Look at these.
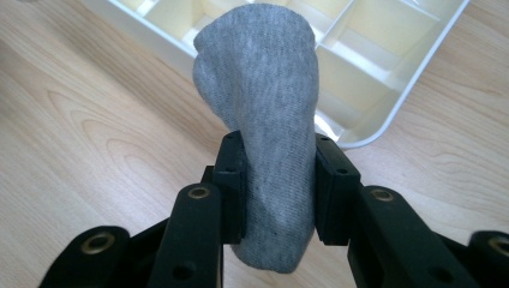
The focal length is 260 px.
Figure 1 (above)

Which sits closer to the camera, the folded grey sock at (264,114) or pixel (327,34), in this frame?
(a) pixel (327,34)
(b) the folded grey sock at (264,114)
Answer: b
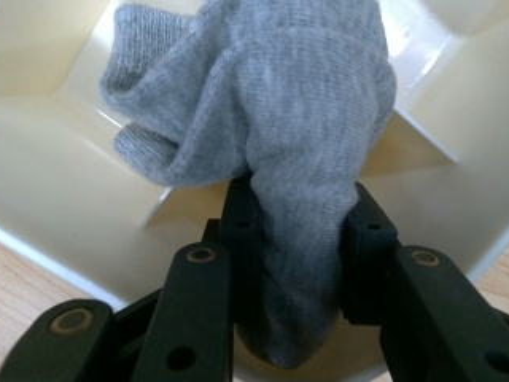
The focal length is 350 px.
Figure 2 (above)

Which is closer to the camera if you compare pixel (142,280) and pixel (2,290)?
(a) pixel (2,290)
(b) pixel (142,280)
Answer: b
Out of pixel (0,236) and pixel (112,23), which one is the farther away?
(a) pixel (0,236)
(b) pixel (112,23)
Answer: b
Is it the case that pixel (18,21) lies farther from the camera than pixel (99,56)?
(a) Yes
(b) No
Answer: b
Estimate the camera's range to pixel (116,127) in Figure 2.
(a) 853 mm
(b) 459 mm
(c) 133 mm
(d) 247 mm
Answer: c
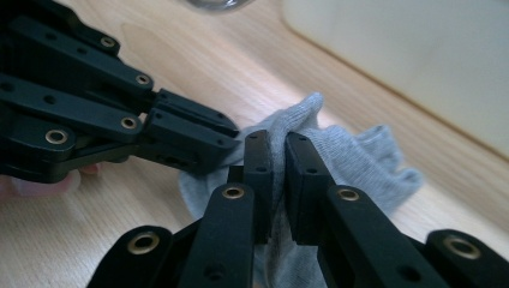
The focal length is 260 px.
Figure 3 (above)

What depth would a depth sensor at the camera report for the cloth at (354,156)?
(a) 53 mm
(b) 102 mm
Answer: b
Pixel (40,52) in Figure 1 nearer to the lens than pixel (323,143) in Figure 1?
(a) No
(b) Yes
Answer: a
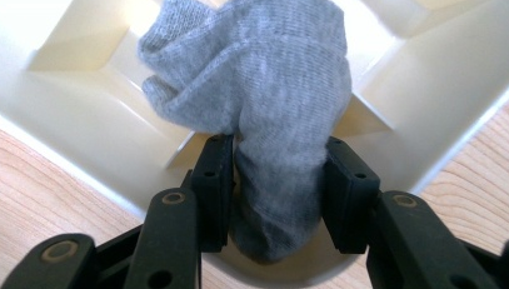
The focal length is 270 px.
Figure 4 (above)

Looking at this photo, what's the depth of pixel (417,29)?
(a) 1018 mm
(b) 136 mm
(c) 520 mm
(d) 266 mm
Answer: b
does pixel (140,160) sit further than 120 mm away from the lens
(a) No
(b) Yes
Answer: a
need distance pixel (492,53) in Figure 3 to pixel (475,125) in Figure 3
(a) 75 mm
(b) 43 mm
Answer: b
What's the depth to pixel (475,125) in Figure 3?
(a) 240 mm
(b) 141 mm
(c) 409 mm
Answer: b
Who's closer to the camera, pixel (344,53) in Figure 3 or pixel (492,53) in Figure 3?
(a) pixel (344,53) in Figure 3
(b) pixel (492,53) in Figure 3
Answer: b
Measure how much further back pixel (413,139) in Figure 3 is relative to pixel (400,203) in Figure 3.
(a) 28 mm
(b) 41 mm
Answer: a
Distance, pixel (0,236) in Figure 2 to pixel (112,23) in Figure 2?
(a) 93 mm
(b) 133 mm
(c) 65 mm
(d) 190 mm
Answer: a
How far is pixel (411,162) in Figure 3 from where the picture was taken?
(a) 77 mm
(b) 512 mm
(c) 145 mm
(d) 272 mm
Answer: c
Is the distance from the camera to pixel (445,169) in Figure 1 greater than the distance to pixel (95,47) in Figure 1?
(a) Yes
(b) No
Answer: b
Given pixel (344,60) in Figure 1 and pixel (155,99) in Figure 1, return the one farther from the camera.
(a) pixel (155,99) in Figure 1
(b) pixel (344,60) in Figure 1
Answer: a
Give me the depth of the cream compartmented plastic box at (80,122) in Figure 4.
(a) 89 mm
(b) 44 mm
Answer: a
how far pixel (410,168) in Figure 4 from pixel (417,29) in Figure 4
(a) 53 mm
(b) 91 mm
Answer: b
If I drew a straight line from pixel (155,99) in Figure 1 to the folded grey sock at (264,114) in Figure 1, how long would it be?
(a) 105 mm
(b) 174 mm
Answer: b
